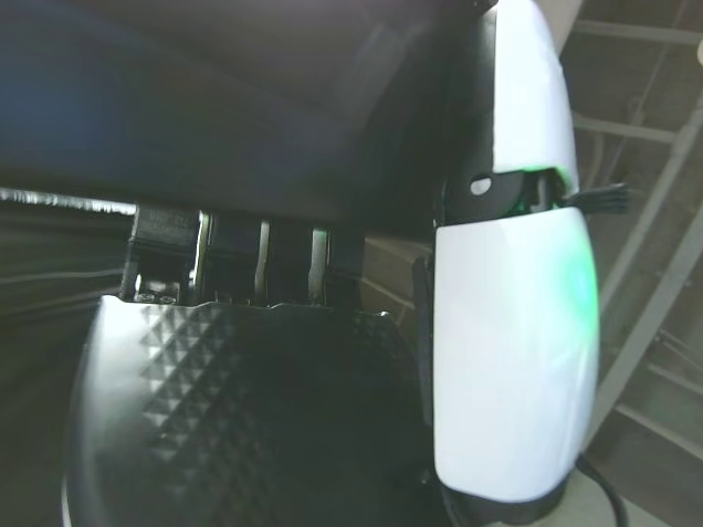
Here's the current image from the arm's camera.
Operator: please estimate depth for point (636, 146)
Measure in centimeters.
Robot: 179.2 centimeters.
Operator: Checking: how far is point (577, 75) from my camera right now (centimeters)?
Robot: 184.1 centimeters.
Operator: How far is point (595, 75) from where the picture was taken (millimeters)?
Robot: 1797 millimeters.
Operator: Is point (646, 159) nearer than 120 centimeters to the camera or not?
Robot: No.
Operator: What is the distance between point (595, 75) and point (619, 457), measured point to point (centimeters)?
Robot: 224.5 centimeters.
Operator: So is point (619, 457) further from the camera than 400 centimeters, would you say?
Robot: No.
